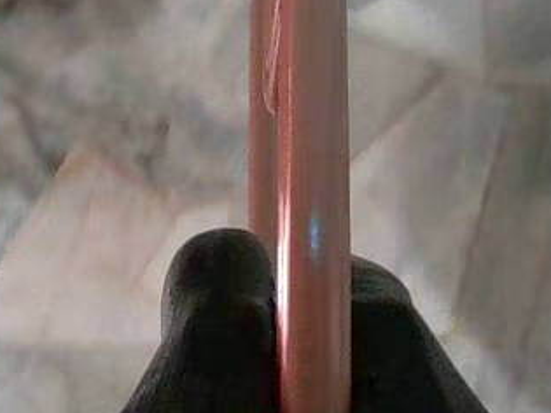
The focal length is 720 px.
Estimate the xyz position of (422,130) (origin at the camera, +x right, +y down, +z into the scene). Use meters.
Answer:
(0.160, -0.082, 0.789)

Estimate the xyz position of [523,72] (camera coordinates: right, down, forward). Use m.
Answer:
(0.262, -0.141, 0.770)

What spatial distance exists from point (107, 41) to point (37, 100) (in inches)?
5.25

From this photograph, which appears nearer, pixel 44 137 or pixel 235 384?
pixel 235 384

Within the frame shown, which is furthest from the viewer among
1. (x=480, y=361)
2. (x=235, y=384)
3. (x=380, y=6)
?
(x=380, y=6)

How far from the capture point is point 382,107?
81.2cm

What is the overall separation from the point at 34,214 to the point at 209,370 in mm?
944

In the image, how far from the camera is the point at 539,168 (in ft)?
2.415

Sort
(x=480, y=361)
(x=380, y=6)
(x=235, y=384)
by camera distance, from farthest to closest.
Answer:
(x=380, y=6) → (x=480, y=361) → (x=235, y=384)

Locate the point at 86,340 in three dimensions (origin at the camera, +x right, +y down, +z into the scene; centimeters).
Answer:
(-23.7, 16.8, 86.7)

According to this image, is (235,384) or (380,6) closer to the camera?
(235,384)

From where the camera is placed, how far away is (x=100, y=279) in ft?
2.892

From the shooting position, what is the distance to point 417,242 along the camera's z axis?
757 mm

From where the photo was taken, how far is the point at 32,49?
1023mm

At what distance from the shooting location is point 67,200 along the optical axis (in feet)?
3.057

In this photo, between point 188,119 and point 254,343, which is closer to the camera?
point 254,343

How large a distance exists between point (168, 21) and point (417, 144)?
38.1cm

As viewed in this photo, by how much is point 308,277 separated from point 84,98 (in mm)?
951

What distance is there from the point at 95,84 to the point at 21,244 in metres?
0.240

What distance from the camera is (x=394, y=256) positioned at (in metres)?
0.762

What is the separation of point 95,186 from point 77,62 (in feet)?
0.629

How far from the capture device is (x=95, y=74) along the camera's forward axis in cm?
96.7

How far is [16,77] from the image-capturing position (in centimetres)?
102.0
